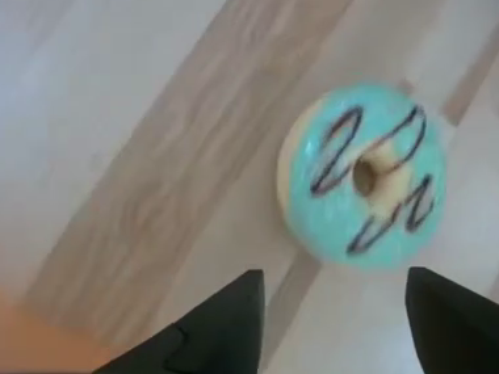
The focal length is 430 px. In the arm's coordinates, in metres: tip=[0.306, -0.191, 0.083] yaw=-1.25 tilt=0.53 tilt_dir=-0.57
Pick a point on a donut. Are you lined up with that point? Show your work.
Donut: at (361, 159)
Going straight down, the gripper lands at: (242, 249)
Error right in the image ≈ 0.048 m
Error up in the image ≈ 0.039 m
Image right, in the arm's axes = (cos(yaw), sin(yaw)) = (cos(-1.25), sin(-1.25)) = (0.315, -0.949)
Image up, in the arm's axes = (-sin(yaw), cos(yaw)) = (0.949, 0.315)
Move = error right × image right + error up × image up = 0.048 × (0.315, -0.949) + 0.039 × (0.949, 0.315) = (0.052, -0.033) m
Goal = tip + move = (0.306, -0.191) + (0.052, -0.033) = (0.358, -0.224) m
Distance to move = √(0.052² + (-0.033)²) = 0.062 m
Lined up (within 0.02 m)? 0.062 ≥ 0.02, so no
